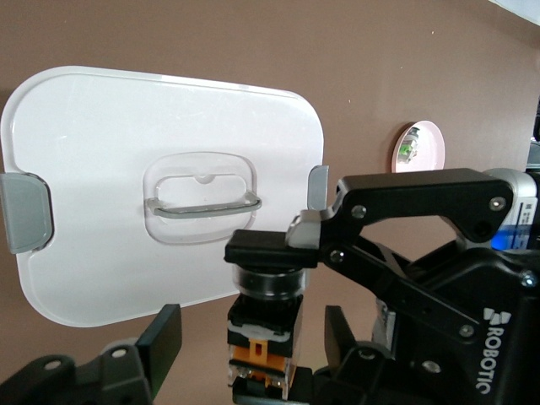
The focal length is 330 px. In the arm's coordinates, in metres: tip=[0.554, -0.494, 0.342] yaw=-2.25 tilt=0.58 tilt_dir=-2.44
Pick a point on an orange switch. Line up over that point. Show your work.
Orange switch: at (261, 333)
Spot straight below the gripper: (252, 329)
Error right in the picture ≈ -0.013 m (as if seen from straight overhead; perspective puts the point's pixel right of the landing spot)
Error up in the picture ≈ 0.019 m
Picture right, in the arm's axes = (cos(yaw), sin(yaw)) = (cos(-2.25), sin(-2.25)) = (-0.628, -0.778)
Picture up, in the arm's axes = (-sin(yaw), cos(yaw)) = (0.778, -0.628)
Move = error right × picture right + error up × picture up = -0.013 × (-0.628, -0.778) + 0.019 × (0.778, -0.628) = (0.023, -0.002) m
Target = tip + move = (0.554, -0.494) + (0.023, -0.002) = (0.577, -0.496) m
Length of the move = √(0.023² + (-0.002)²) = 0.023 m
Lined up before the move (within 0.02 m)? 0.023 ≥ 0.02, so no
